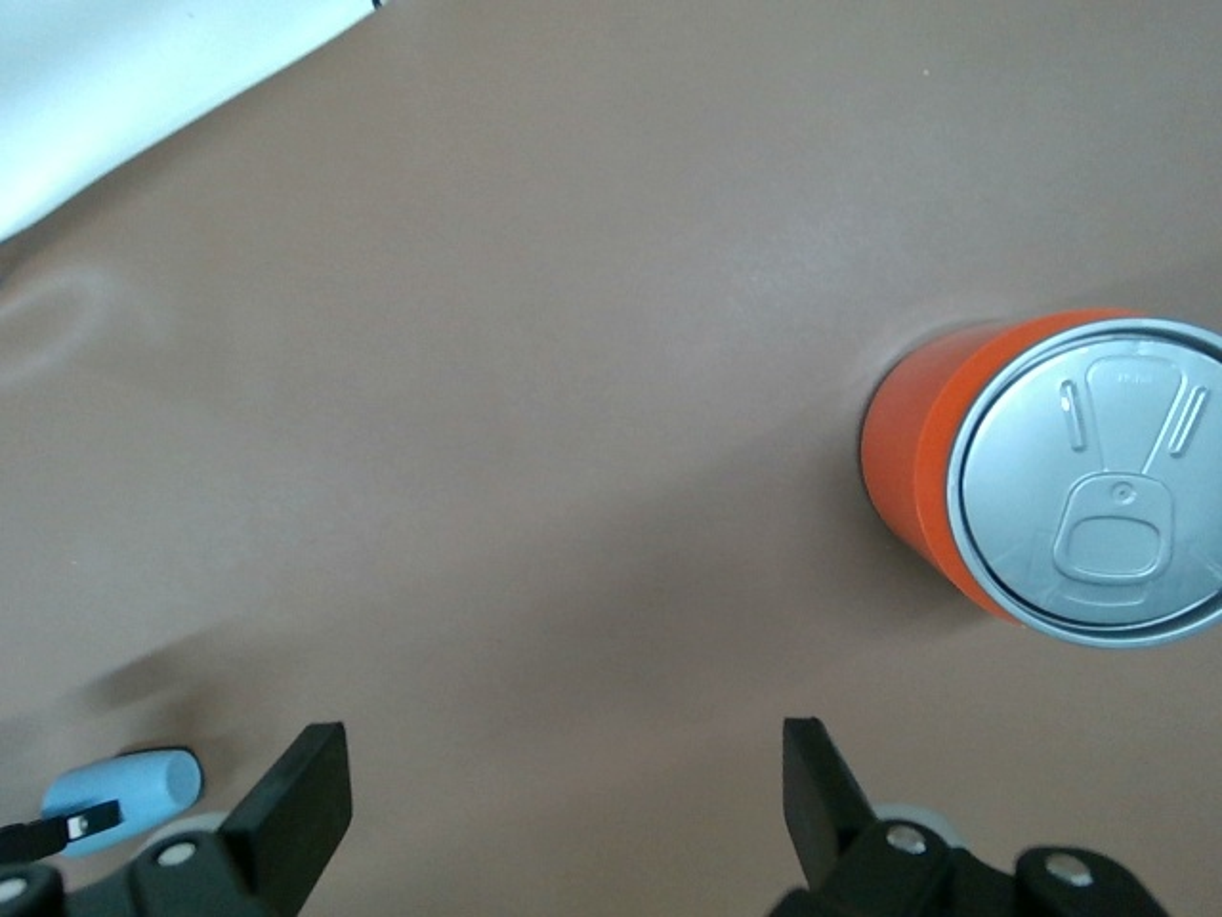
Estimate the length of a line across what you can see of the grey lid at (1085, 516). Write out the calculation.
Actual size ≈ 16.0 cm
Edges: (1085, 327), (1085, 642)
Size in the image = 642 − 327 = 315 px
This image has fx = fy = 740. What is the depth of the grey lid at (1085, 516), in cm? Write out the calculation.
Depth = focal length × actual size / size in the image = 740 × 16.0 / 315 = 37.6 cm
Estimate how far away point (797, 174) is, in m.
0.553
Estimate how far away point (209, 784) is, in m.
0.703
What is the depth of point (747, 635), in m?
0.605
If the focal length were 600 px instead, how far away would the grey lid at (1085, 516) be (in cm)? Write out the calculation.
Depth = focal length × actual size / size in the image = 600 × 16.0 / 315 = 30.5 cm
